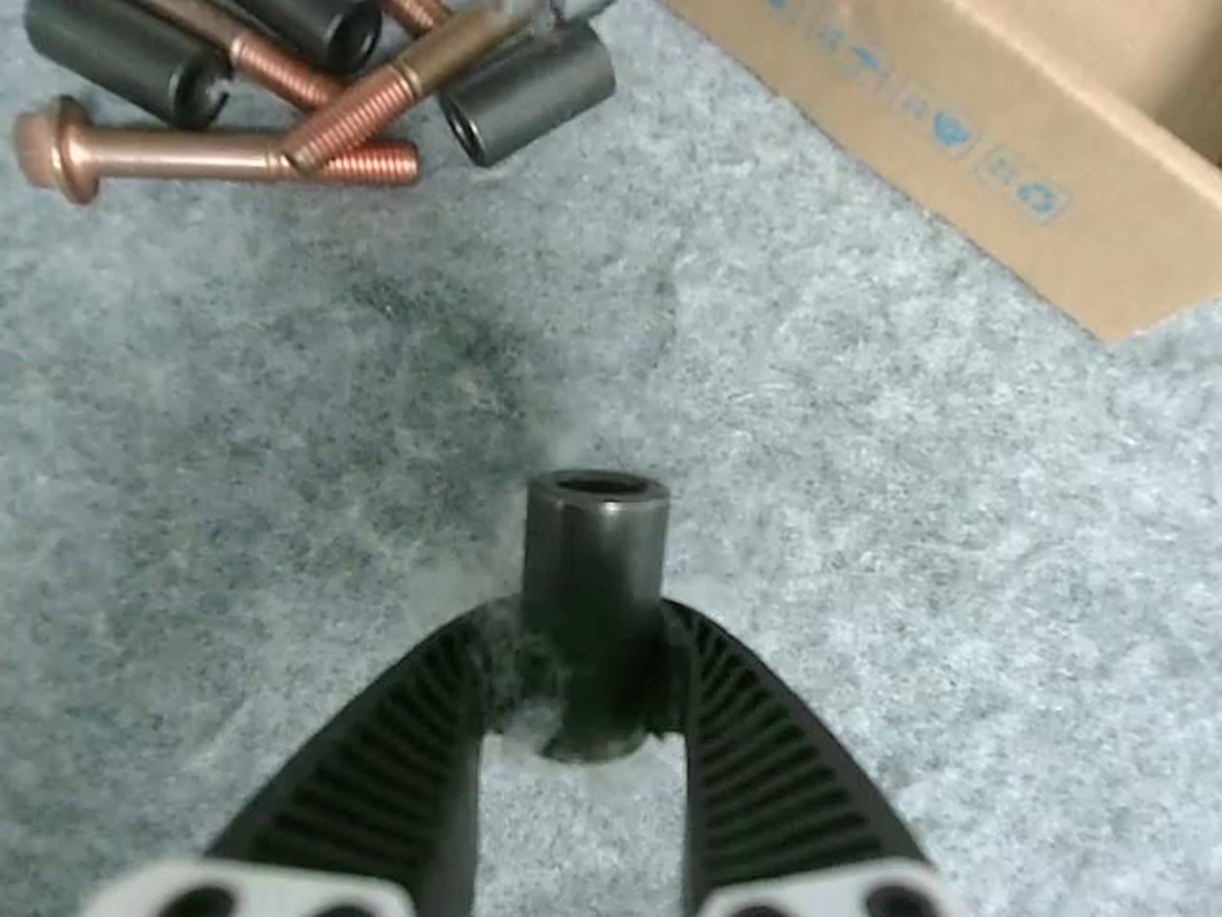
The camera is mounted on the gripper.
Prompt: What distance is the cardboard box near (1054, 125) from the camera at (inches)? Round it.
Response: It's 6 in away.

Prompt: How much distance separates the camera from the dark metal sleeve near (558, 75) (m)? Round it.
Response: That's 0.19 m.

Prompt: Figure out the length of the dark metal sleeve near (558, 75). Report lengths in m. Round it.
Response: 0.04 m.

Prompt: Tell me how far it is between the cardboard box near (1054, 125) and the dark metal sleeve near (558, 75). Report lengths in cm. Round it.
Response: About 10 cm, straight-line.

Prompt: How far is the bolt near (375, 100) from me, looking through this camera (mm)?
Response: 176 mm.

